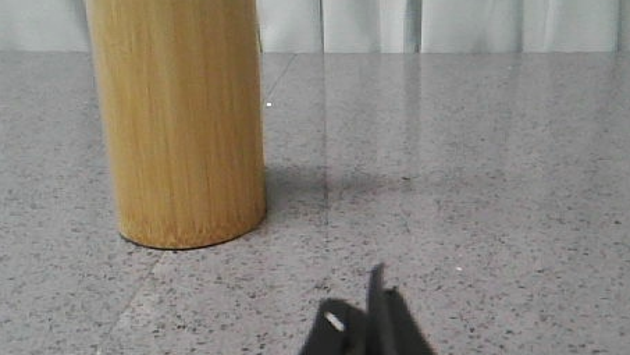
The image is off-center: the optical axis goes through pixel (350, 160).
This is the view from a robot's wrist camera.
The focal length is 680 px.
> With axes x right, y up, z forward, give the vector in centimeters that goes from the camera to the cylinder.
(-8.0, 2.5, 32.3)
